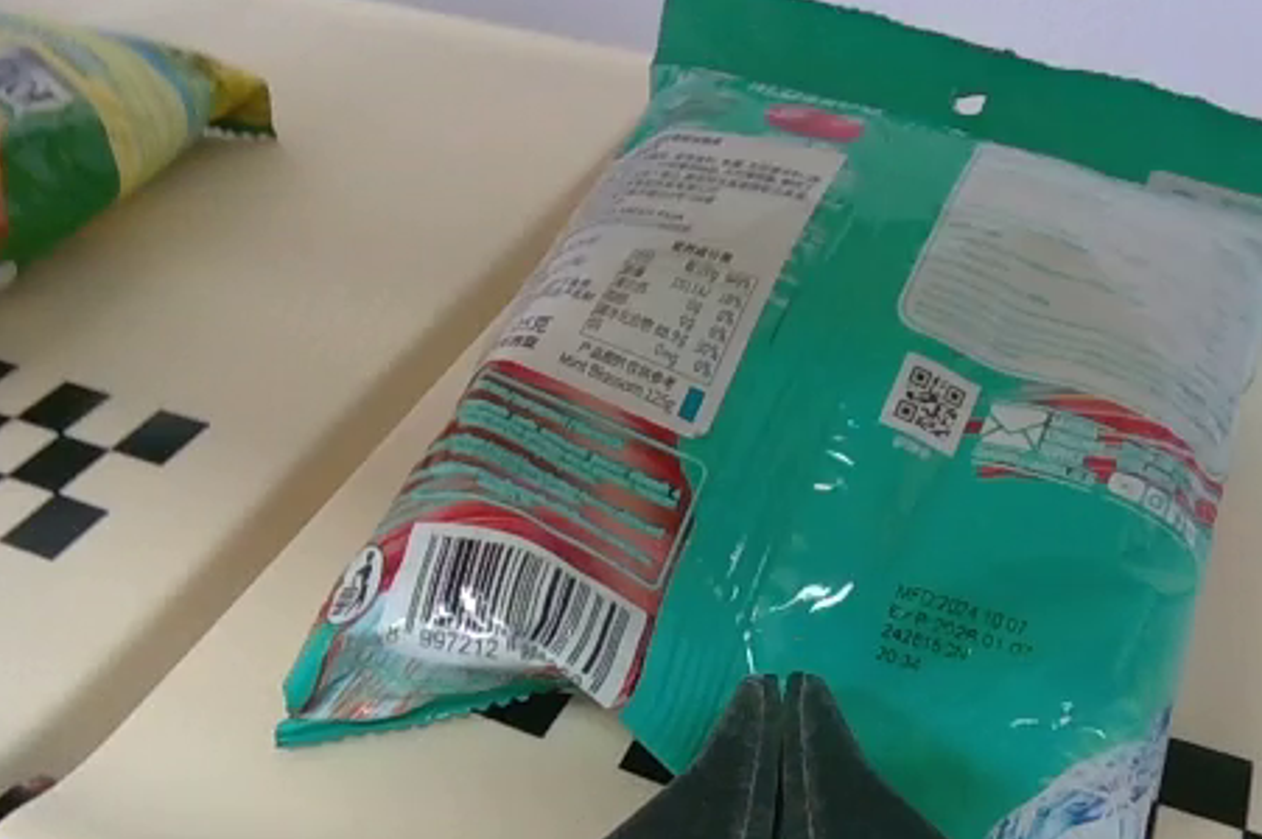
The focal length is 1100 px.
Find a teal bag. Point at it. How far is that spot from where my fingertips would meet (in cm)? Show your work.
Where the fingertips would meet: pixel (782, 704), depth ≈ 14.9 cm
Teal bag: pixel (857, 398), depth ≈ 15.3 cm
Forward = object depth − fingertip depth = 15.3 − 14.9 = 0.4 cm
Right of the fingertips ≈ 1.0 cm
Down from the fingertips ≈ -4.2 cm
Straight-line distance = √(forward² + right² + down²) = √(0.4² + 1.0² + (-4.2)²) = 4.3 cm
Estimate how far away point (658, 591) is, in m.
0.144
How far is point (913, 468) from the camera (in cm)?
14.9
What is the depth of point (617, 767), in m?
0.156
